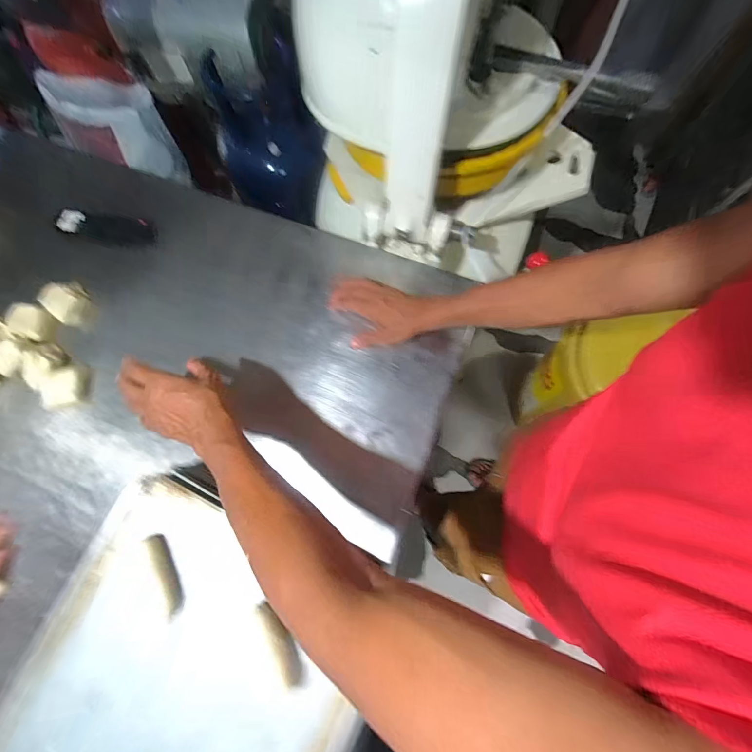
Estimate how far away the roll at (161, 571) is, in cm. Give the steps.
Opposite edges: (151, 535), (178, 614)
Real size ≈ 9.8 cm
Size in the image = √((178 - 151)² + (614 - 535)²) = 83 px
Focal length ≈ 340 px
Depth = focal length · real size / size in the image = 340 · 9.8 / 83 = 40.1 cm
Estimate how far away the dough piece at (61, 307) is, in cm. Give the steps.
Opposite edges: (36, 301), (92, 301)
Real size ≈ 9.3 cm
Size in the image = 92 - 36 = 56 px
Depth = focal length · real size / size in the image = 340 · 9.3 / 56 = 56.5 cm
